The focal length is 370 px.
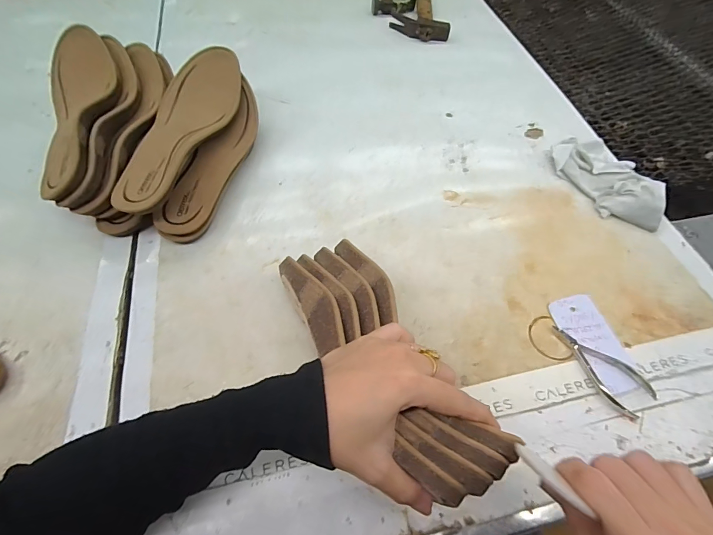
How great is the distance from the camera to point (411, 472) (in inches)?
9.19

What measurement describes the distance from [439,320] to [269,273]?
0.19 meters

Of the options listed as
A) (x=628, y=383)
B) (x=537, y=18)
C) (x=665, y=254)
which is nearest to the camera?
(x=628, y=383)

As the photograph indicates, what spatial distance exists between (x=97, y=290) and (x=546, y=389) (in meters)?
0.47

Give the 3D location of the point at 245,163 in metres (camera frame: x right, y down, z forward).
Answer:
(-0.145, -0.135, 0.482)

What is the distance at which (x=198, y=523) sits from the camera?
0.960 ft

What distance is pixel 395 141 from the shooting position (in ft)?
1.73

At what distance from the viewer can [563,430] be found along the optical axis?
33.4 centimetres

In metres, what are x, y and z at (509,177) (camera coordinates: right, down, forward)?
(0.209, -0.123, 0.503)

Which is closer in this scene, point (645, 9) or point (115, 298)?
point (115, 298)

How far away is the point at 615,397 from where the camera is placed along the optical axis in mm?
349

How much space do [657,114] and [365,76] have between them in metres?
0.52

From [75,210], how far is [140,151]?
9.6cm

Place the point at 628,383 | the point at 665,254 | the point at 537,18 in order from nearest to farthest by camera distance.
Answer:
the point at 628,383 → the point at 665,254 → the point at 537,18

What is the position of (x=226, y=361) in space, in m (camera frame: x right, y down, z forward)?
(-0.126, 0.091, 0.357)

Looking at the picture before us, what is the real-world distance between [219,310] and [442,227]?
0.27 meters

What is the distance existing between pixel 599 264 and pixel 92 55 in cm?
66.7

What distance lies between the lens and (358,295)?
0.32m

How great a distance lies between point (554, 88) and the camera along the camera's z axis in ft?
2.02

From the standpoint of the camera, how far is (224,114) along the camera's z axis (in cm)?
46.7

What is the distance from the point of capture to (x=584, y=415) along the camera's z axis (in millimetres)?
341

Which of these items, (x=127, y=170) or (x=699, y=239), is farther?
(x=699, y=239)
